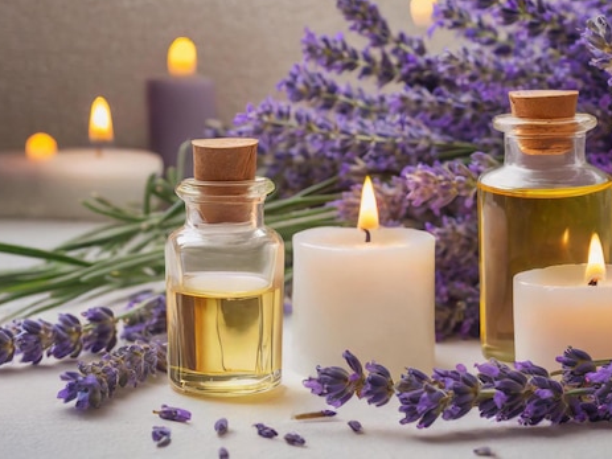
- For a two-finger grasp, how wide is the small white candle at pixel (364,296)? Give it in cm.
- 5.1 centimetres
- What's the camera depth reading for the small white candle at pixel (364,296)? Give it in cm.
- 70.4 centimetres
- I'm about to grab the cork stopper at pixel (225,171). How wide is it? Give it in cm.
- 2.2 centimetres
